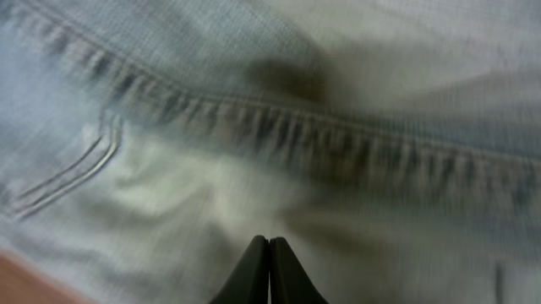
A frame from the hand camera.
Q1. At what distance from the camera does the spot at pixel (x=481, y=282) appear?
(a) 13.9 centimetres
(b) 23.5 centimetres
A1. (a) 13.9 centimetres

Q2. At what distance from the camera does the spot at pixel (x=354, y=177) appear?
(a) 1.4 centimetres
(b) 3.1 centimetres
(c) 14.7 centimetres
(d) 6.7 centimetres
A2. (c) 14.7 centimetres

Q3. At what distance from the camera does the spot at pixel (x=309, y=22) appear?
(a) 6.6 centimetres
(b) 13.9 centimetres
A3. (b) 13.9 centimetres

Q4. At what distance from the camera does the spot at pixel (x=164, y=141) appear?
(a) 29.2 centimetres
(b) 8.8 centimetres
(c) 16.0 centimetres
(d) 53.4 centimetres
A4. (c) 16.0 centimetres

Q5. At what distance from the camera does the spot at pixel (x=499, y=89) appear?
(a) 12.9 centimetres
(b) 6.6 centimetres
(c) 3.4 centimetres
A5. (a) 12.9 centimetres

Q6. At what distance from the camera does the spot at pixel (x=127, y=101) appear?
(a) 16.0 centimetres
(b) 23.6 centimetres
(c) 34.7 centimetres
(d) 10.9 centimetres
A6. (a) 16.0 centimetres

